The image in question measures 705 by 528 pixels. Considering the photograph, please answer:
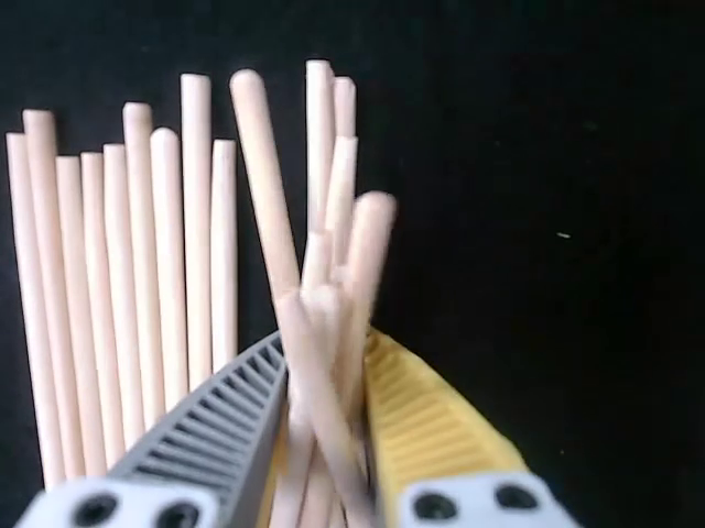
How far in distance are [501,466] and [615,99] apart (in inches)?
3.30

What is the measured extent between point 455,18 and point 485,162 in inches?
1.29

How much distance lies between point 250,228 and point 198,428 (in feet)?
0.20

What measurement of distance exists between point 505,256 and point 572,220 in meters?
0.02

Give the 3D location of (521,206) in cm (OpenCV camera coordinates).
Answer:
(4.4, -1.3, 12.2)

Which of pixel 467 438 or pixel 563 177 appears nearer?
pixel 467 438

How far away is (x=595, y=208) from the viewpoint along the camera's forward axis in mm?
121

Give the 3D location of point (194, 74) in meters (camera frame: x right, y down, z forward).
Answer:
(-0.036, -0.045, 0.122)

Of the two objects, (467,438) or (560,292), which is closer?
(467,438)

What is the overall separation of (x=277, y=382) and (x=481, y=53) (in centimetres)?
8.5

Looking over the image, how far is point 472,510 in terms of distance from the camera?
73 millimetres

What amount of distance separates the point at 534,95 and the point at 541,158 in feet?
0.05

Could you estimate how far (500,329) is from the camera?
0.13 m

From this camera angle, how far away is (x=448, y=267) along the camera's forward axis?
12.9 cm

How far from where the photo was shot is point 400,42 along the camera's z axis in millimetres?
114

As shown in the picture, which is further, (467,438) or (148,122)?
(148,122)

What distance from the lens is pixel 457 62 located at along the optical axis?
11.4cm

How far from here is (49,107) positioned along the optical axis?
0.13 metres

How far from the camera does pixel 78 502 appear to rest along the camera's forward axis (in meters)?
0.07

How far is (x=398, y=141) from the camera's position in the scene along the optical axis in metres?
0.12

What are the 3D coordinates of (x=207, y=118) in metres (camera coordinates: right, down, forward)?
(-0.033, -0.035, 0.126)
